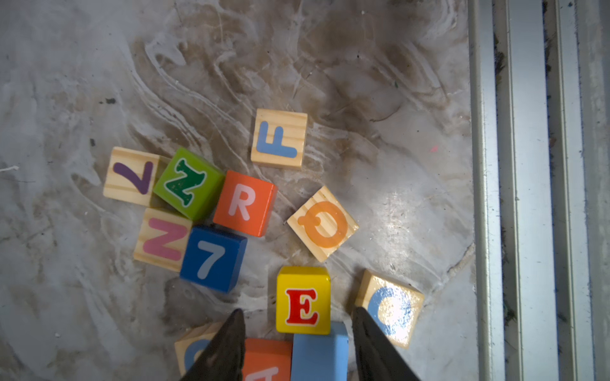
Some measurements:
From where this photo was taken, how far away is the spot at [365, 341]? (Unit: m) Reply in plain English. Close to 0.075 m.
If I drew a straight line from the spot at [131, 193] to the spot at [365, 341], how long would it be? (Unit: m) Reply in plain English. The distance is about 0.142 m.
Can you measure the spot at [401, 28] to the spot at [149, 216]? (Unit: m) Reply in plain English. It's about 0.191 m.
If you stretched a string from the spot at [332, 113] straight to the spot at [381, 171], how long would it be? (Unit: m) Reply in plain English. Best guess: 0.047 m.
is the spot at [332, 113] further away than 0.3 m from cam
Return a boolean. False
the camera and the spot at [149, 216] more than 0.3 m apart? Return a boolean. False
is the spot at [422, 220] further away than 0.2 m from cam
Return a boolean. False
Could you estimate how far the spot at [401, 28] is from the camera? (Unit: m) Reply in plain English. 0.138 m from the camera.
